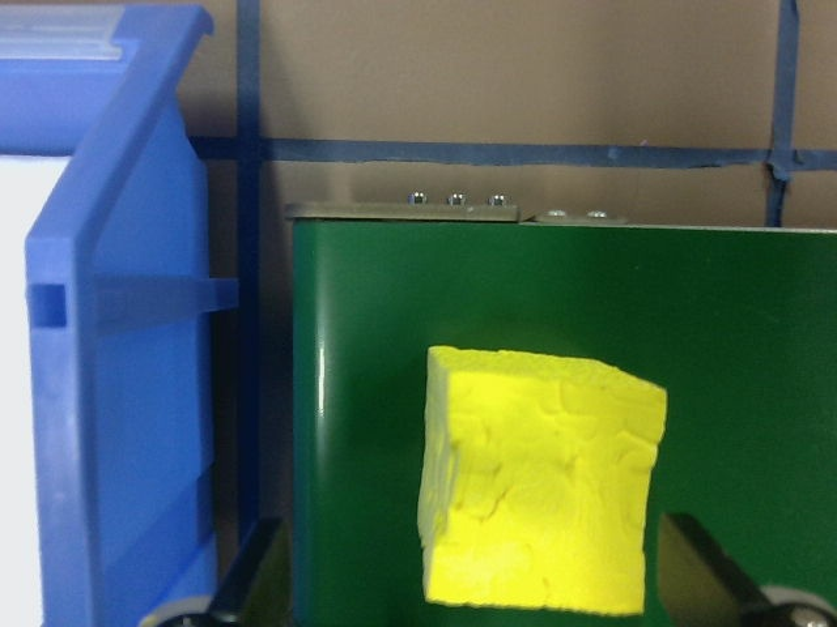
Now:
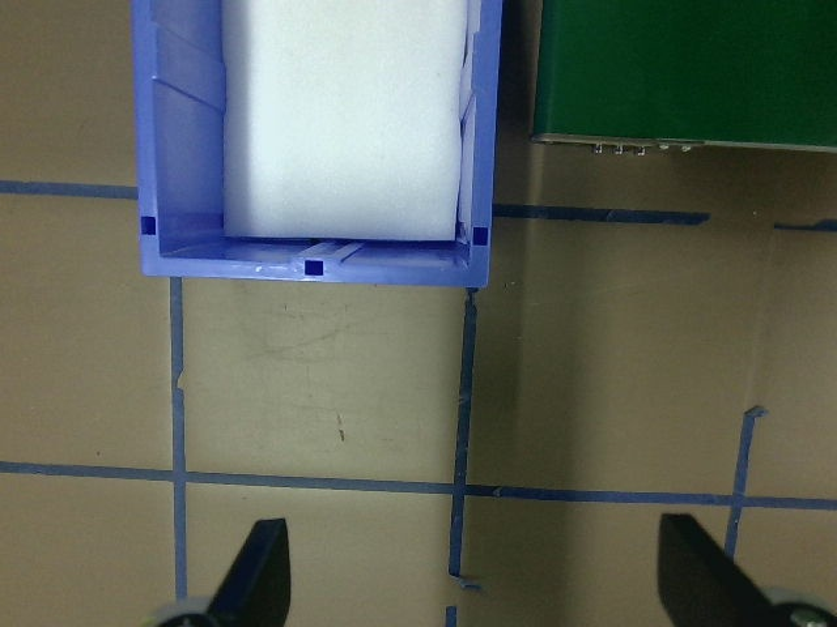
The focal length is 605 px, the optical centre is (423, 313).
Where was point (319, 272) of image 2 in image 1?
out of view
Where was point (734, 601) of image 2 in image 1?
on the gripper
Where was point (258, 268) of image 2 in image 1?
out of view
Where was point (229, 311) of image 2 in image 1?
out of view
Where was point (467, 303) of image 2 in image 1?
out of view
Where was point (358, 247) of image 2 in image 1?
out of view
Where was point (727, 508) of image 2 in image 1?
out of view
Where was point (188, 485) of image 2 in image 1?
out of view
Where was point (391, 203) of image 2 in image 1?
out of view
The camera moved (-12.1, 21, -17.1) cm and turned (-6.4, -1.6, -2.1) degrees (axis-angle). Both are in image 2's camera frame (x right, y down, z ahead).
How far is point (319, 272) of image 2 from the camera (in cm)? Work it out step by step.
In image 1: out of view, so can't triangulate
Depth by eye: about 34.6 cm
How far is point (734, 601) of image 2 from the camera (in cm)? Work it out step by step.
In image 1: it moves with the camera, so can't triangulate
Depth by eye: about 10.7 cm
